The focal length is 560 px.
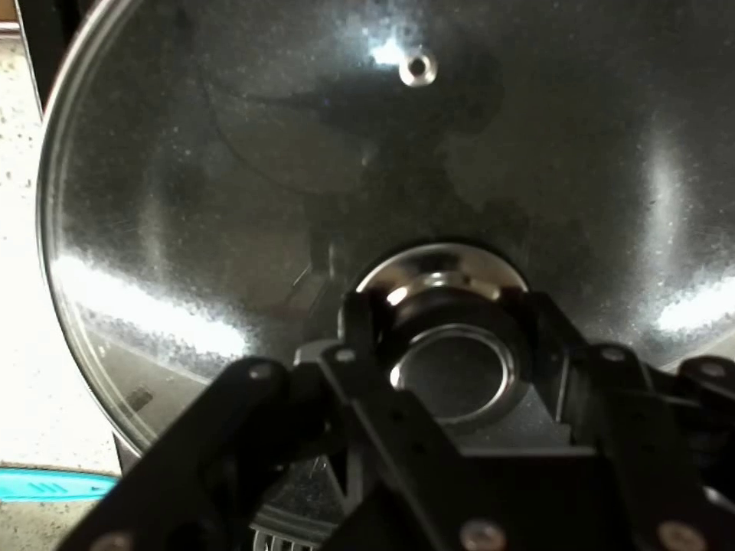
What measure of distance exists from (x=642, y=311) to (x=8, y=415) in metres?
0.380

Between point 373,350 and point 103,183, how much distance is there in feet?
0.365

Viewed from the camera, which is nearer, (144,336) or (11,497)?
(144,336)

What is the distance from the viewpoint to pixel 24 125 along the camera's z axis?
0.283 m

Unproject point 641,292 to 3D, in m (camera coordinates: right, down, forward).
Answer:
(0.105, 0.007, 0.219)

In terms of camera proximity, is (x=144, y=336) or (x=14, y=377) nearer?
(x=144, y=336)

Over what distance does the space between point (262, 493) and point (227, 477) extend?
2.4 centimetres

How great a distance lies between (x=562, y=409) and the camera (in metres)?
0.142

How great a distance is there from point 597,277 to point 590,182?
38mm

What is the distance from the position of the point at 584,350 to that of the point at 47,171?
0.168m

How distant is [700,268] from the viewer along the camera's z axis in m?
0.212

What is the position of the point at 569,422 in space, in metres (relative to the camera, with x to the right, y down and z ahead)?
(0.049, 0.035, 0.137)

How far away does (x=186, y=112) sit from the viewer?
174 mm

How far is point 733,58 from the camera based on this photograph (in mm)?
182

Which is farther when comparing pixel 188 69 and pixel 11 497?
pixel 11 497

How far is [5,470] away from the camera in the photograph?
14.95 inches

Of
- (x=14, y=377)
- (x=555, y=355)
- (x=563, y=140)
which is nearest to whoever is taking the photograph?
(x=555, y=355)

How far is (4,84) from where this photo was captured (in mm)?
275

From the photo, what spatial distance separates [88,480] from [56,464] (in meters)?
0.025

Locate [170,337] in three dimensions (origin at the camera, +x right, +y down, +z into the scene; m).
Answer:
(-0.073, 0.023, 0.204)

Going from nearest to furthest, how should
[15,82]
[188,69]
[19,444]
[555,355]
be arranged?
[555,355], [188,69], [15,82], [19,444]

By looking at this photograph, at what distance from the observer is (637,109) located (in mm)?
191

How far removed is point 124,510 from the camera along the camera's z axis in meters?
0.081
